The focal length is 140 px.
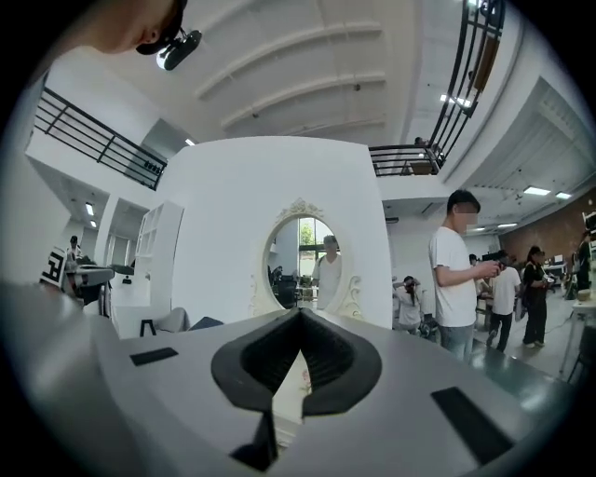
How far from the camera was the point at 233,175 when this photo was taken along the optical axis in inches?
46.34

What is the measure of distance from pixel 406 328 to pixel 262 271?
8.656ft

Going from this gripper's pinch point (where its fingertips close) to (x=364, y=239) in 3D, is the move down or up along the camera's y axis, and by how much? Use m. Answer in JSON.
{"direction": "up", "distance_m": 0.050}

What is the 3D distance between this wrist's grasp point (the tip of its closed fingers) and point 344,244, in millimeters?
644

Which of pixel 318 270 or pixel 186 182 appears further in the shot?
pixel 186 182

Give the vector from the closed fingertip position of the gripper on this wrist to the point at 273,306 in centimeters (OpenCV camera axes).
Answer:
(-14.7, 33.0, 63.7)

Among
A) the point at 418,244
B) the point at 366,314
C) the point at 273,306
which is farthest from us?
the point at 418,244

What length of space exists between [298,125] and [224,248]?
209.80 inches

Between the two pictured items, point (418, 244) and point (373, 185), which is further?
point (418, 244)

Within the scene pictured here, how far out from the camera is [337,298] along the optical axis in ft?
2.149

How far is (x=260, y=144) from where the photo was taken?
1186 mm

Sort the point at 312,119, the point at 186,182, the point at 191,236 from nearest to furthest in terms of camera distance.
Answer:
the point at 191,236
the point at 186,182
the point at 312,119

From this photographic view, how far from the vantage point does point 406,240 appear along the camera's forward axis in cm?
318.0

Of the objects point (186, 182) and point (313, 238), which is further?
point (186, 182)

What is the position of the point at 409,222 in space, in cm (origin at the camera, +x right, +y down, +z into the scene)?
(293.4, -46.3, 323.6)

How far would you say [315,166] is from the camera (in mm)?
905

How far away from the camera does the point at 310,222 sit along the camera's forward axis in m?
0.818

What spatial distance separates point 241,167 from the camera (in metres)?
1.167

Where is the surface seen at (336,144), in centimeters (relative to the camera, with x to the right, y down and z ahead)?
(27.0, -70.9, 92.3)

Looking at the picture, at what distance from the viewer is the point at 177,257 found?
123.8 centimetres

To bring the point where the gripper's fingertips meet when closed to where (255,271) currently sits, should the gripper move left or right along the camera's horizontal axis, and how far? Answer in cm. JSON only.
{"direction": "left", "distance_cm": 27.0}

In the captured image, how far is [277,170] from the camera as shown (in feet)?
3.269

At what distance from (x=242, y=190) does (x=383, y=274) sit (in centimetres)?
114.2

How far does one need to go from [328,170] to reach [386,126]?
556.3 centimetres

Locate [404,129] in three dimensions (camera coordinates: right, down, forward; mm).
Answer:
(3197, -3393, 3060)

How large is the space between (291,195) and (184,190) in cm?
166.7

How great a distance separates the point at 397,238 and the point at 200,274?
4.059 metres
